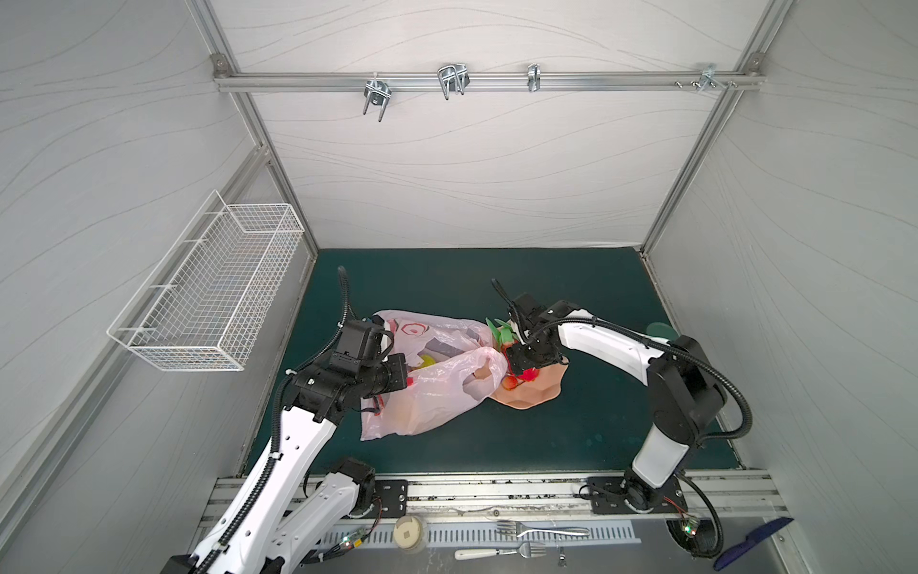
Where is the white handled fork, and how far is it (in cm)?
(528, 549), 69.9 cm
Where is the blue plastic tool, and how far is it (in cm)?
(719, 563), 68.6 cm
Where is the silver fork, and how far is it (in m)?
(519, 529), 0.699 m
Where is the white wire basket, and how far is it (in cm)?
(228, 268), 75.9 cm
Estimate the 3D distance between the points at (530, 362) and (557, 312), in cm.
18.5
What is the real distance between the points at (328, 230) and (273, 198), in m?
0.22
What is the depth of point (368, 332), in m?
0.55
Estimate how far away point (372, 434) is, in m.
0.81
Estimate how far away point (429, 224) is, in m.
1.20
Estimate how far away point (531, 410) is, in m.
0.82
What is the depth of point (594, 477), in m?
0.78
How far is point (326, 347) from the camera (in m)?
0.55
